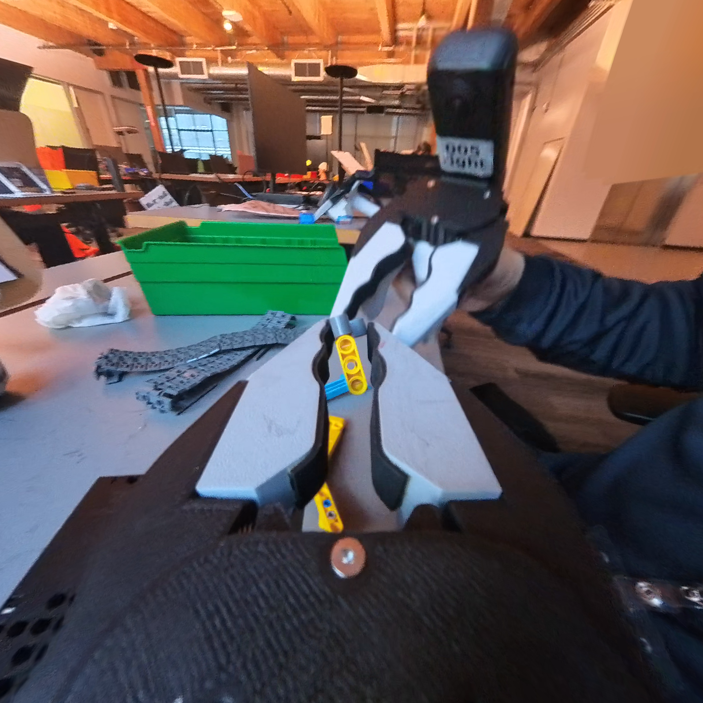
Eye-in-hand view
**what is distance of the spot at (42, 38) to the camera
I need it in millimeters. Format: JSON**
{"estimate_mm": 4670}

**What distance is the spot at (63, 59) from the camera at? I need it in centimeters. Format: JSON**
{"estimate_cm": 488.0}

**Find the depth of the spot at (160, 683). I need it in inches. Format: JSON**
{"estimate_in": 1.5}

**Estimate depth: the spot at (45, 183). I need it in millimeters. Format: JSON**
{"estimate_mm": 1571}

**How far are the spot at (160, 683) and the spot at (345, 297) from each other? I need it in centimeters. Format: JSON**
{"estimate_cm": 17.8}

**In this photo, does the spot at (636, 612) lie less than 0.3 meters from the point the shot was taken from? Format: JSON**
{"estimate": true}

